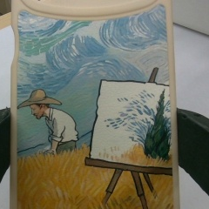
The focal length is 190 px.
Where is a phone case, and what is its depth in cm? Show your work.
Pixel: (91, 86)
Edges: (11, 104), (175, 104)
Span in the image = 175 − 11 = 164 px
True span ≈ 7.2 cm
Depth = focal length × true span ÷ span in the image = 190 × 7.2 ÷ 164 = 8.3 cm
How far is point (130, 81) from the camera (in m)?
0.082
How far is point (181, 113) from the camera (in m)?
0.080
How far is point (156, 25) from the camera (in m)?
0.084
